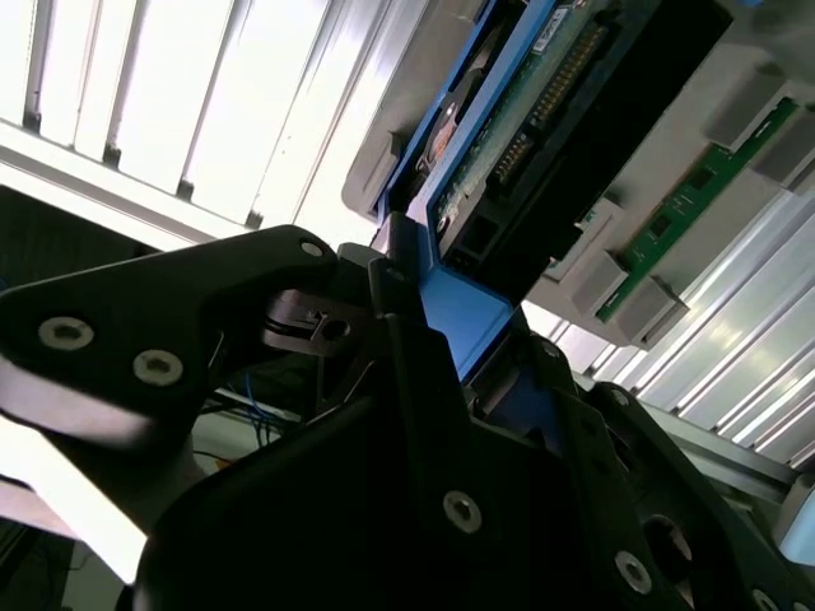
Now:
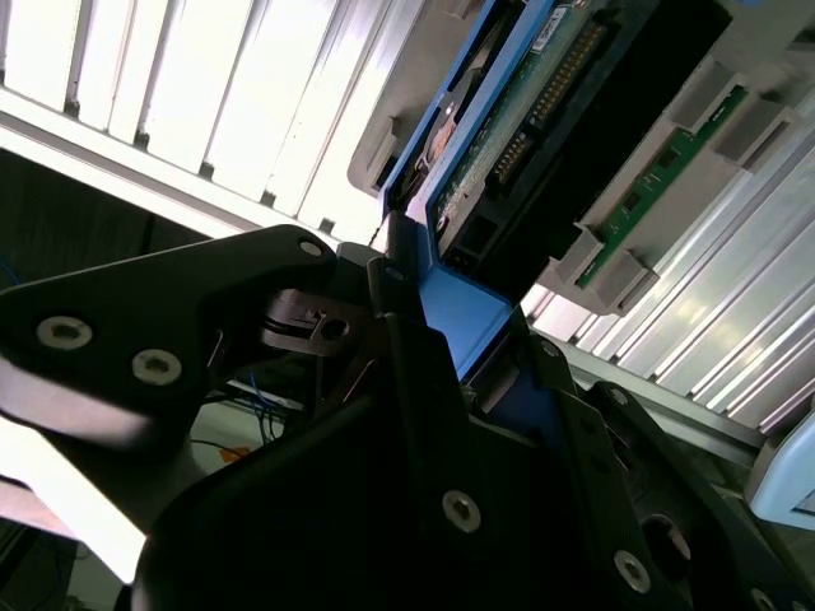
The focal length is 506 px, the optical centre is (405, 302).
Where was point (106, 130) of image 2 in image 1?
[71, 146]
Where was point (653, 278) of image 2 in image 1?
[682, 310]
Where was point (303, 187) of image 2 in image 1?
[293, 209]
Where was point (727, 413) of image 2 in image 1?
[755, 447]
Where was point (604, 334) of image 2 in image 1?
[623, 365]
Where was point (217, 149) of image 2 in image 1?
[197, 166]
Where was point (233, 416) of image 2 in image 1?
[230, 427]
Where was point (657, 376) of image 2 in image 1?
[680, 408]
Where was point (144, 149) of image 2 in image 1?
[115, 167]
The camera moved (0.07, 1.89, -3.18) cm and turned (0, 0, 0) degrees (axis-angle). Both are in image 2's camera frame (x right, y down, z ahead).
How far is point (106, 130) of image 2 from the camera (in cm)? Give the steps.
Same point in image 1: (71, 146)
Lens distortion: small
With the camera's turn undone = (71, 146) rotated by (0, 0, 0) degrees = (71, 146)
Parallax in x = 71 - 106 = -35 px
Pixels from centre = 71 - 405 = -334 px
Depth = (focal length * move right - pixels from centre * move ahead) / parallax = (506 * 0.07 - (-334) * (-3.18)) / (-35) = (35.42 - 1062.12) / (-35) = -1026.7 / (-35) = 29.3 cm
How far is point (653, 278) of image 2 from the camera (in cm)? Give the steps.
Same point in image 1: (682, 310)
Lens distortion: small
With the camera's turn undone = (682, 310) rotated by (0, 0, 0) degrees = (682, 310)
Parallax in y = 310 - 278 = 32 px
Pixels from centre = 310 - 302 = 8 px
Depth = (focal length * move down - pixels from centre * move ahead) / parallax = (506 * 1.89 - 8 * (-3.18)) / 32 = (956.34 - (-25.44)) / 32 = 981.78 / 32 = 30.7 cm
